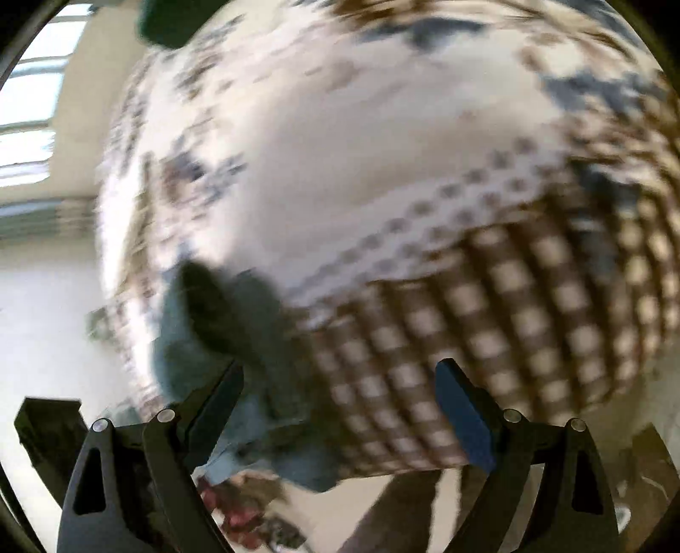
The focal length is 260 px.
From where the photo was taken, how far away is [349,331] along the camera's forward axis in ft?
0.68

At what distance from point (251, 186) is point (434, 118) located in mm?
193

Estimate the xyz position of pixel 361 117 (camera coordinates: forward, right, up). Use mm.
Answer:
(175, 18, 135)

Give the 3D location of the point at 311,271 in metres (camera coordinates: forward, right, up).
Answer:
(0.221, -0.023, 0.015)

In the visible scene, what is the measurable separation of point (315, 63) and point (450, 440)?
14.18 inches

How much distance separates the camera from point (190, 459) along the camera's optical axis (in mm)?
57

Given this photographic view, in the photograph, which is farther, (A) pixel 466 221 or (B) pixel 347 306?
(B) pixel 347 306

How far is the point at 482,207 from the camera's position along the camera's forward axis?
14.0 centimetres

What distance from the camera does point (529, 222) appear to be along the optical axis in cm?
12.4

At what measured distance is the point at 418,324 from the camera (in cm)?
17.3

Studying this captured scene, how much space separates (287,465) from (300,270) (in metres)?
0.21

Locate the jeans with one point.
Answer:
[220, 340]

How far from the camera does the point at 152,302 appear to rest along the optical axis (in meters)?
0.47

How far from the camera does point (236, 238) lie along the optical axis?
0.903ft

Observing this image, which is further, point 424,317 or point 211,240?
point 211,240

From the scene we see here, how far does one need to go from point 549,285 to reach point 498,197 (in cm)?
6.3

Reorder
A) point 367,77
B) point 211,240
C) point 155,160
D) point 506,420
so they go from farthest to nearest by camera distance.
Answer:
point 155,160, point 211,240, point 367,77, point 506,420

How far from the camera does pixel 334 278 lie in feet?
0.68
